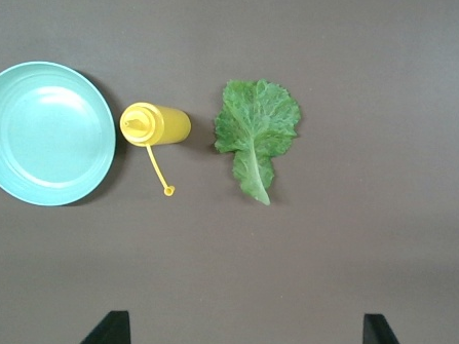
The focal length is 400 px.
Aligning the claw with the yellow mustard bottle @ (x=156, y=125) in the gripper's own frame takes 11.5 centimeters to the left and 8.5 centimeters up.
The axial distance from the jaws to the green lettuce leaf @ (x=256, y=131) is 39.2 centimeters.
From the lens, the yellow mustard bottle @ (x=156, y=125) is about 42.4 centimeters away.
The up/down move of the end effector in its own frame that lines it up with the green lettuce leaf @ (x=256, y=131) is 7.8 centimeters up.
